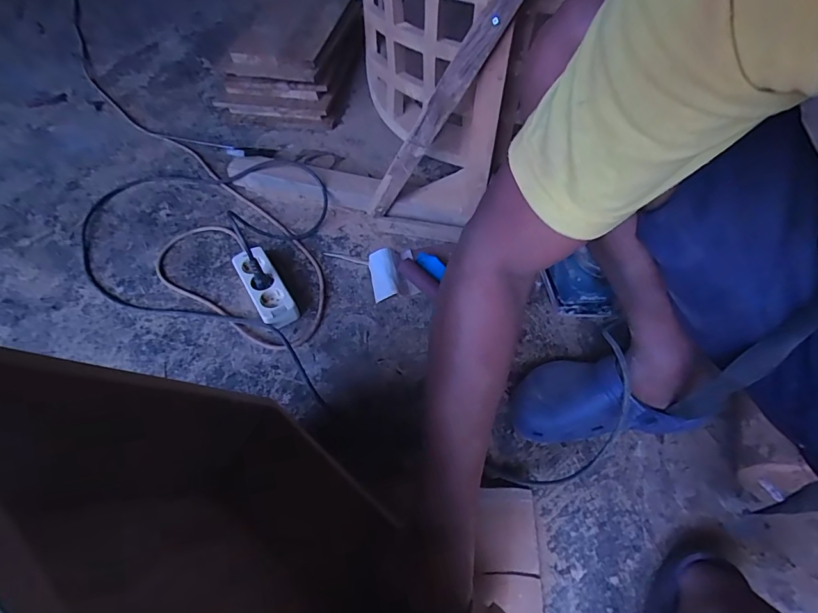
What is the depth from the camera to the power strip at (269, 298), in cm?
71.9
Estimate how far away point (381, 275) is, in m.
0.73
